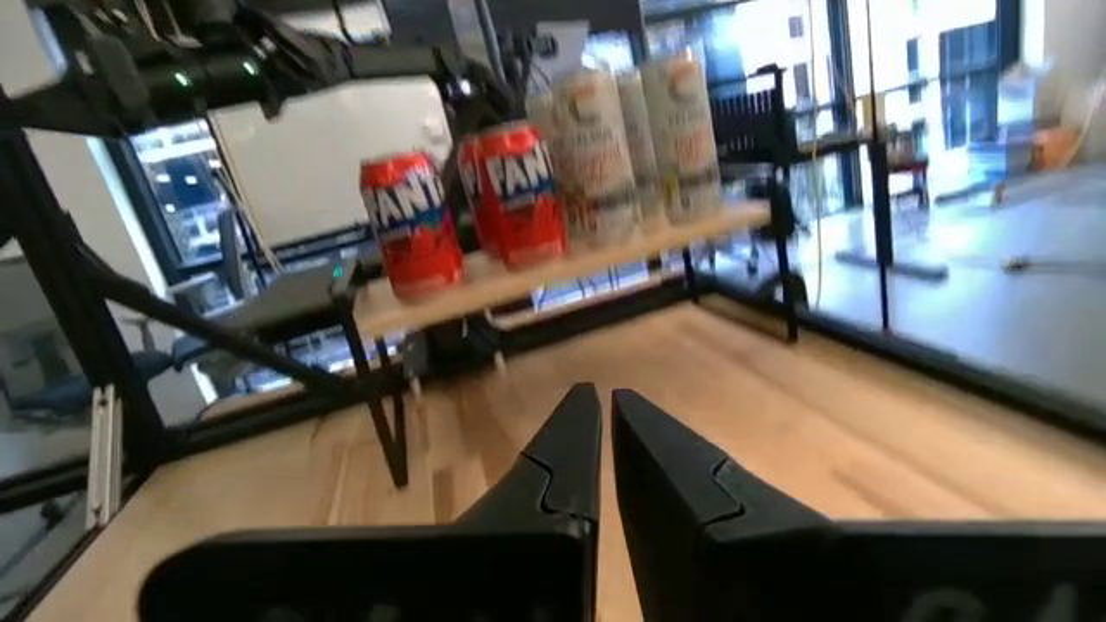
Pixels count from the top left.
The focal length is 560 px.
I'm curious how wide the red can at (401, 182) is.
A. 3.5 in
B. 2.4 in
B. 2.4 in
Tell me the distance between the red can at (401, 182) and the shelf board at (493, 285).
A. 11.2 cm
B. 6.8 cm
A. 11.2 cm
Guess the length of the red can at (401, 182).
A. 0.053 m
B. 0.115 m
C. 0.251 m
B. 0.115 m
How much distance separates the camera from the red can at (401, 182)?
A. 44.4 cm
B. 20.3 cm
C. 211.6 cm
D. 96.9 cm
A. 44.4 cm
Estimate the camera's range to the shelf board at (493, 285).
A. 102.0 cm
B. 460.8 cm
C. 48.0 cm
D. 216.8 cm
C. 48.0 cm
